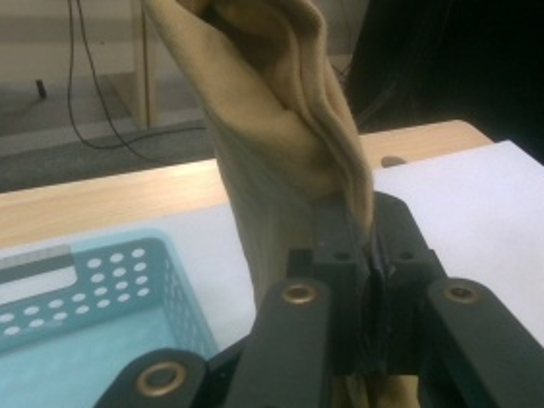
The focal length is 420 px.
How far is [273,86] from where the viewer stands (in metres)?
0.101

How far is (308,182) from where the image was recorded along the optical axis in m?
0.101

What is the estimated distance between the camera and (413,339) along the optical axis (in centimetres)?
7.7

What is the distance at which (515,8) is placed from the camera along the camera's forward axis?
3.735ft

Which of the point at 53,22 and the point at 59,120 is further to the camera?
the point at 59,120

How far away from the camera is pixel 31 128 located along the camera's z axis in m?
1.530

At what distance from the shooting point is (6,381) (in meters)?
0.315

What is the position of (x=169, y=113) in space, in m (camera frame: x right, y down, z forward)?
(-0.407, -0.367, 1.743)

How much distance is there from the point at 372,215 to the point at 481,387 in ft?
0.165

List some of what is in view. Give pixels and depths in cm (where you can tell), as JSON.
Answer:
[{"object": "fabric", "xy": [283, 122], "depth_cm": 9.7}, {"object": "basket", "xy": [51, 289]}]

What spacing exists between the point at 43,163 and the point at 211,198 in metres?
1.129

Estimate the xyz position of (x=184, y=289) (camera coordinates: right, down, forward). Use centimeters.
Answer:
(-5.8, 5.8, 29.5)

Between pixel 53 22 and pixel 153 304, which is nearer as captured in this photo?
pixel 153 304

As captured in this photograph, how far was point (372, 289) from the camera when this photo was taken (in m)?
0.083

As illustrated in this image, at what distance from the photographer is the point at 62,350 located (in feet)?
1.097

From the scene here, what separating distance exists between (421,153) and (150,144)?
45.77 inches

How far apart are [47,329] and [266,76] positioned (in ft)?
1.029

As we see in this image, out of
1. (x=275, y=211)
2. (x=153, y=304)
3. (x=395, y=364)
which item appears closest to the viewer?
(x=395, y=364)
